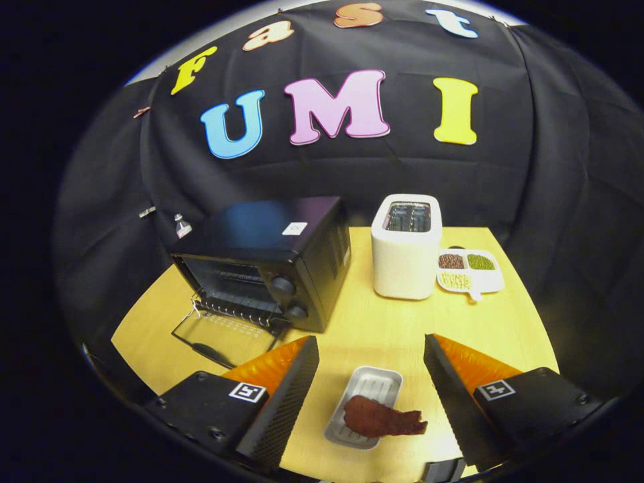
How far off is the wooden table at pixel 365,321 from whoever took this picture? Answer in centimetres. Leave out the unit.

37.2

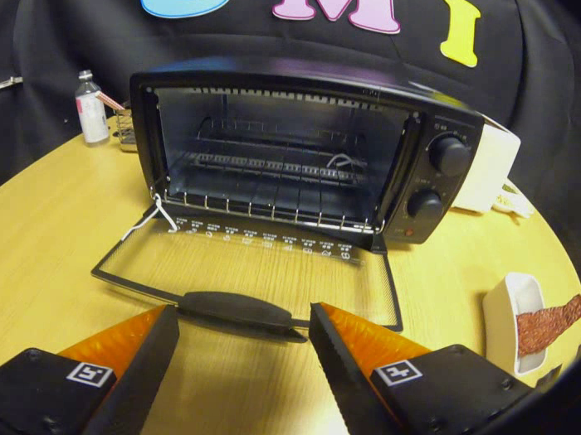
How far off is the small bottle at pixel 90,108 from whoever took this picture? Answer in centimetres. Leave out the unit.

39.0

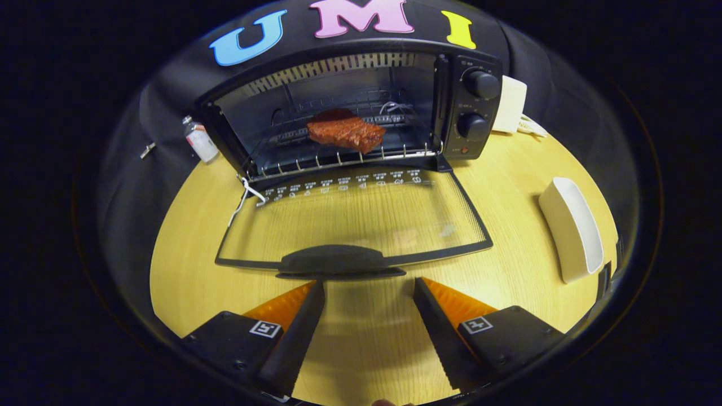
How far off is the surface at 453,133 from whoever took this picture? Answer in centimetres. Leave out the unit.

17.2

